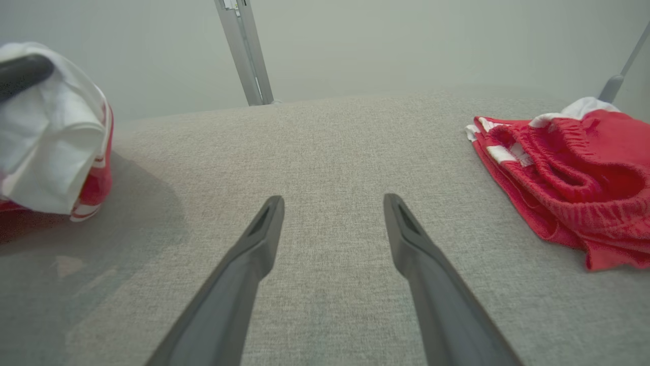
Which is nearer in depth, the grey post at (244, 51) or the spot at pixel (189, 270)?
The spot at pixel (189, 270) is nearer the lens.
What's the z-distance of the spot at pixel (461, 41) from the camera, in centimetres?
That's 59.7 centimetres.
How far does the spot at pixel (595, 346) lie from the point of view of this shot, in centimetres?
Roughly 11.4 centimetres from the viewpoint.
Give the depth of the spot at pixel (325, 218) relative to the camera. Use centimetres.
Roughly 18.5 centimetres from the viewpoint.
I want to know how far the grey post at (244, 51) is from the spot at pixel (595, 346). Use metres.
Approximately 0.728 metres.
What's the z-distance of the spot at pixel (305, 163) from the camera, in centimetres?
23.7 centimetres, roughly.
